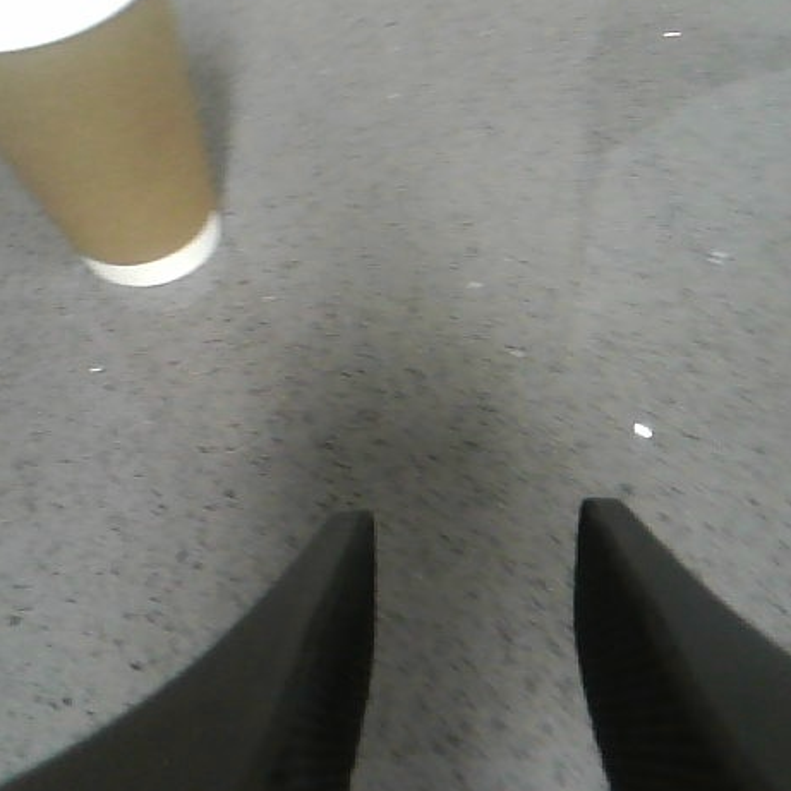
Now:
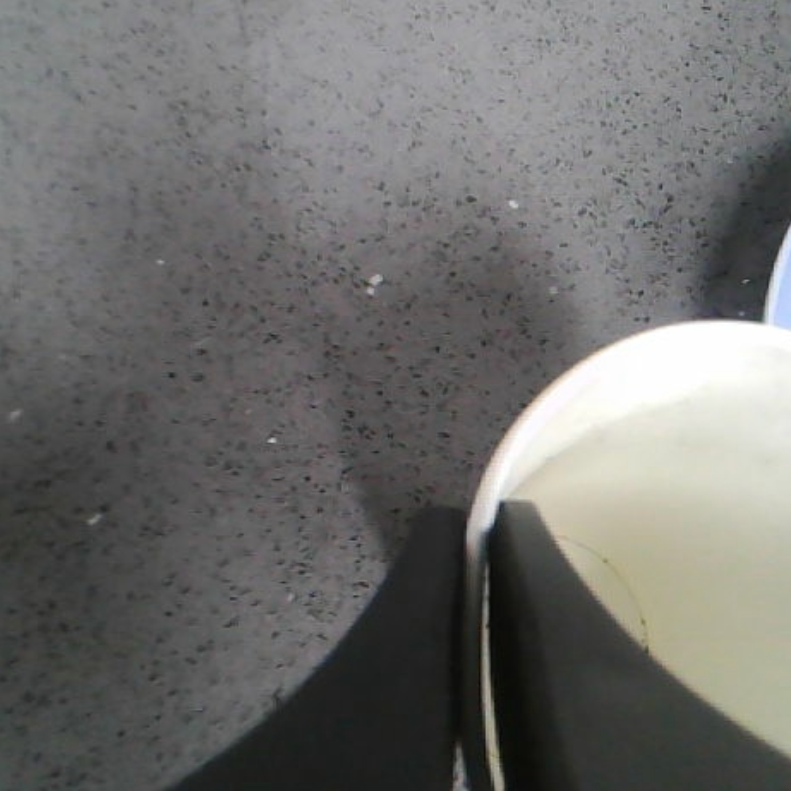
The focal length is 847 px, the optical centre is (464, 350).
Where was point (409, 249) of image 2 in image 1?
[754, 238]
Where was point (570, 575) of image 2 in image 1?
on the gripper
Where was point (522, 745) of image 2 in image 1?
on the gripper
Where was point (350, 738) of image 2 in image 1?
on the gripper
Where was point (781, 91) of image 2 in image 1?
out of view
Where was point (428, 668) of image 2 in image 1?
on the gripper
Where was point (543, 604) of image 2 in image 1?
on the gripper
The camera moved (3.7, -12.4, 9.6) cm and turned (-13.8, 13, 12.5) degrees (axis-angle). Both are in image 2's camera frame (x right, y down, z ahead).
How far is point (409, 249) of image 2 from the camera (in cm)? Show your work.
Same point in image 1: (754, 238)
Lens distortion: small
Corrected for the turn = (754, 238) rotated by (13.8, -13, -12.5) degrees = (511, -11)
Disparity in y = -11 - 249 = -260 px
Pixels from centre = -11 - 350 = -361 px
Depth = (focal length * move down - pixels from centre * move ahead) / disparity = (847 * (-12.4) - (-361) * 9.6) / (-260) = (-10502.8 - (-3465.6)) / (-260) = -7037.2 / (-260) = 27.1 cm
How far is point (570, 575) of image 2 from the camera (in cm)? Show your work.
Same point in image 1: it moves with the camera, so can't triangulate
Depth by eye: about 9.5 cm
